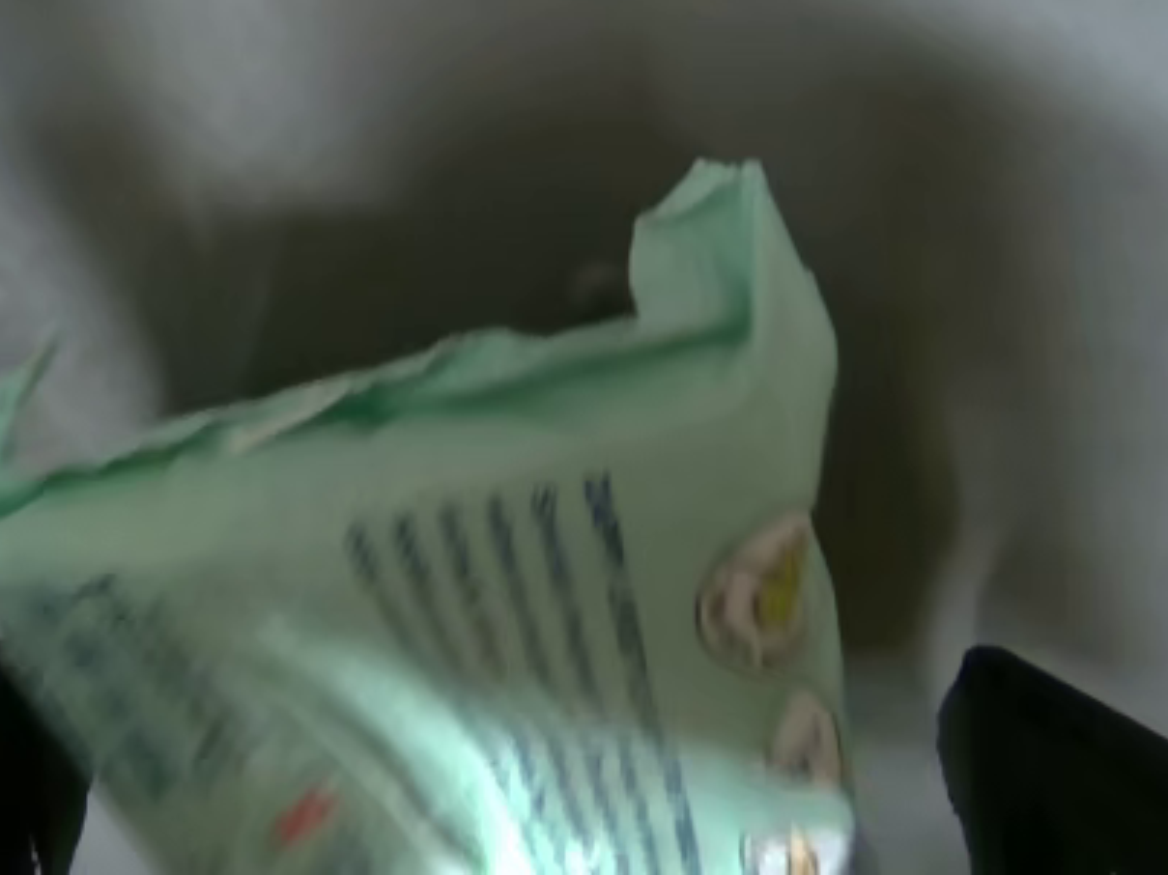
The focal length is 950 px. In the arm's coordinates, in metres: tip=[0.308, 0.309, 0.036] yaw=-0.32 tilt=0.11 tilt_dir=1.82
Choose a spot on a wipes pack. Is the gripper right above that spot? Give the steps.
Wipes pack: at (413, 618)
Going straight down, the gripper lands at: (501, 689)
Gap right in the picture ≈ -0.006 m
Gap up in the picture ≈ 0.021 m
Picture right, in the arm's axes = (cos(yaw), sin(yaw)) = (cos(-0.32), sin(-0.32)) = (0.949, -0.315)
Picture up, in the arm's axes = (-sin(yaw), cos(yaw)) = (0.315, 0.949)
Move = gap right × picture right + gap up × picture up = -0.006 × (0.949, -0.315) + 0.021 × (0.315, 0.949) = (0.001, 0.022) m
Goal = tip + move = (0.308, 0.309) + (0.001, 0.022) = (0.309, 0.331) m
Distance to move = √(0.001² + 0.022²) = 0.022 m
Lined up (within 0.02 m)? 0.022 ≥ 0.02, so no
